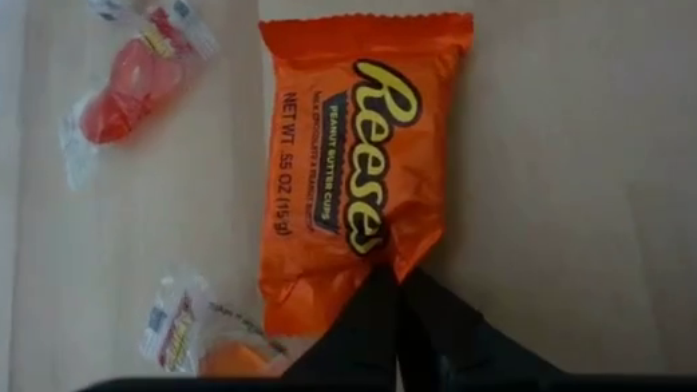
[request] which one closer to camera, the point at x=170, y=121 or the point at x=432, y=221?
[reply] point at x=432, y=221
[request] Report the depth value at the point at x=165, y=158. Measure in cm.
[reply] 15.4
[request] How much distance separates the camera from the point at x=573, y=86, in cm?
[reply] 10.0
